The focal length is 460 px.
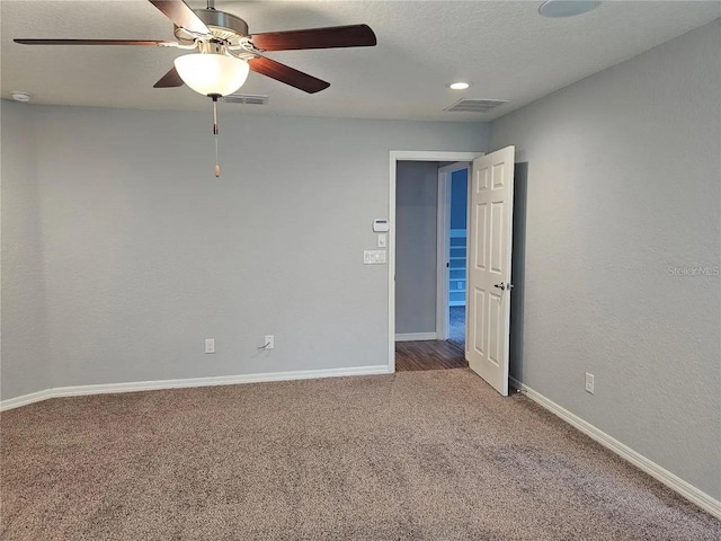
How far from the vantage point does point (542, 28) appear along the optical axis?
2.22m

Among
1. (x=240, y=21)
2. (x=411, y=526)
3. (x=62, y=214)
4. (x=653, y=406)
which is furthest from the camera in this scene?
(x=62, y=214)

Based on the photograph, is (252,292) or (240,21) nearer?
(240,21)

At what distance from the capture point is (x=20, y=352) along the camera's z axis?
3.65m

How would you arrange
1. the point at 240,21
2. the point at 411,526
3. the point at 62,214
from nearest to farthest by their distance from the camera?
1. the point at 240,21
2. the point at 411,526
3. the point at 62,214

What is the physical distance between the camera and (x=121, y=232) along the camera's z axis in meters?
3.83

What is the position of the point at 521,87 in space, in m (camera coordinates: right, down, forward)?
(1.13, -1.28, 3.21)

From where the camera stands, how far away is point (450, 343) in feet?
18.4

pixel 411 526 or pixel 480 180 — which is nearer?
pixel 411 526

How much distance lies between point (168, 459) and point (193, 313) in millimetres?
1455

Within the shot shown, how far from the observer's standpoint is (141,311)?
3912 mm

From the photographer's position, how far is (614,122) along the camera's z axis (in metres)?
2.82

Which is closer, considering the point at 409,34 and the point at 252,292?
the point at 409,34

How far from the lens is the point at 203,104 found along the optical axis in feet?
11.8

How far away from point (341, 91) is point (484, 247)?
1867 mm

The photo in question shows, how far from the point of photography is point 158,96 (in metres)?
3.39

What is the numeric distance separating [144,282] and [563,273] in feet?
11.1

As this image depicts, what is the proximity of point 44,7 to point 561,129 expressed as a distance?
3123 mm

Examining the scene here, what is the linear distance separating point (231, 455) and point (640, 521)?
7.37ft

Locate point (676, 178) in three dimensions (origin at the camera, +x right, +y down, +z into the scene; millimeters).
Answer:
(1651, -480, 2391)

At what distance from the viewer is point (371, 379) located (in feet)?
13.9

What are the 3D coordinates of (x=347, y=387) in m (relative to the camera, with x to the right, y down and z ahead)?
(-0.11, 1.02, 4.02)

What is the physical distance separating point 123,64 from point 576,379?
11.7 feet
